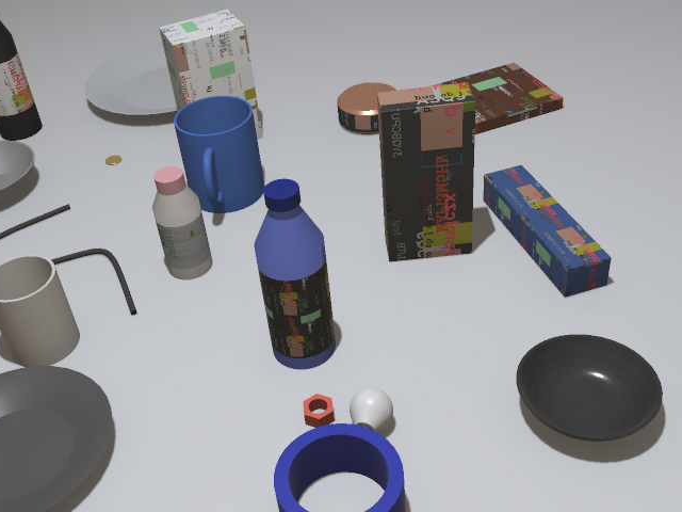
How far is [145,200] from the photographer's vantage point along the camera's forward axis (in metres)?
1.03

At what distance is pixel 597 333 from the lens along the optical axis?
2.614ft

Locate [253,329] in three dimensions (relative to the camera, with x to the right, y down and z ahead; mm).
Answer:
(-88, 73, 836)

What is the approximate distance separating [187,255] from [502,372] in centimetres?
34.5

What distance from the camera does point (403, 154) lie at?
81.7 cm

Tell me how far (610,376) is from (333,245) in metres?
0.33

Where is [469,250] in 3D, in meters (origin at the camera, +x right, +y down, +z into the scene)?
(0.136, -0.006, 0.897)

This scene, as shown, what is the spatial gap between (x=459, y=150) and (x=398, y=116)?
0.241ft

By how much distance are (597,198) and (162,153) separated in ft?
1.81

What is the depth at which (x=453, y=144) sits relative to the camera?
0.81 meters

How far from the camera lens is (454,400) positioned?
2.446 feet

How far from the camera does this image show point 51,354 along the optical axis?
81.0 cm

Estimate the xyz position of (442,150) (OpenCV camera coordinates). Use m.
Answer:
(0.098, -0.101, 0.818)

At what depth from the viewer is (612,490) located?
2.180 ft

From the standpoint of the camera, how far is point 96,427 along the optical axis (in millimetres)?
732

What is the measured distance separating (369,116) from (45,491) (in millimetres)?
614

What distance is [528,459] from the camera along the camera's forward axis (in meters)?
0.69

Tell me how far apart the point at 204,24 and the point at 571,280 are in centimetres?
54.5
